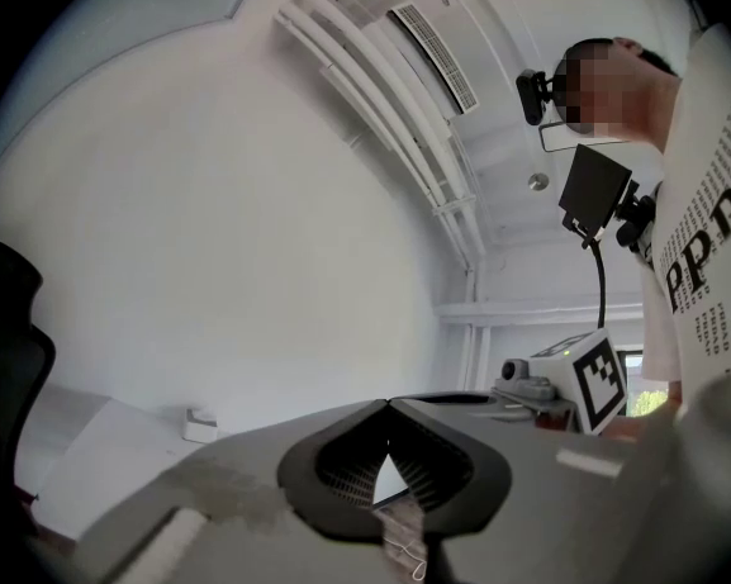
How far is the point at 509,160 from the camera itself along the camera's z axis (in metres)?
1.43

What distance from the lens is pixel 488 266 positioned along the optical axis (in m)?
2.10

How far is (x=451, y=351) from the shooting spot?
6.509ft

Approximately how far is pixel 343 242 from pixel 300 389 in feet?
2.99

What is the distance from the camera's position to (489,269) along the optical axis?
2.08 meters

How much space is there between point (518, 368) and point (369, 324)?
3.934 ft

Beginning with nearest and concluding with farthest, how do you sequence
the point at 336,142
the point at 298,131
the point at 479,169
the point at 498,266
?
the point at 298,131 < the point at 336,142 < the point at 479,169 < the point at 498,266

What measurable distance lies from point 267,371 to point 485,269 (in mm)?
2416

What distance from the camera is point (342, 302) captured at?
3.875 feet

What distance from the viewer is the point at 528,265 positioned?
1808 mm

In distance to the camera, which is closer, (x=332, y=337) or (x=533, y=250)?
(x=332, y=337)

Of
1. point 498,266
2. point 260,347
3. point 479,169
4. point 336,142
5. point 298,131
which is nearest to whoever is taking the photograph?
point 260,347

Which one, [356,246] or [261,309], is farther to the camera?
[356,246]

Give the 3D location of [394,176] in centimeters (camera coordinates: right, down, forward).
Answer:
(26.5, -111.9, 168.4)

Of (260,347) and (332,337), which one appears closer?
(260,347)

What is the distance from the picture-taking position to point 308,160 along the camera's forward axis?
106.9cm

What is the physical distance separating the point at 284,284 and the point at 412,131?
57.50 inches

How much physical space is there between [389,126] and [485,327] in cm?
209.5

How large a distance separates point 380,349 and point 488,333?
1272 mm

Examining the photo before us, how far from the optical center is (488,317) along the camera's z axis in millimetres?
1653

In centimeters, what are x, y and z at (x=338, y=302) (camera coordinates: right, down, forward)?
(-16.2, 6.1, 116.1)

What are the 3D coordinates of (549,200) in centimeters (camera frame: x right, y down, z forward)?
(208.7, -109.4, 153.1)

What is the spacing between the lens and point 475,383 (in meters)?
1.64
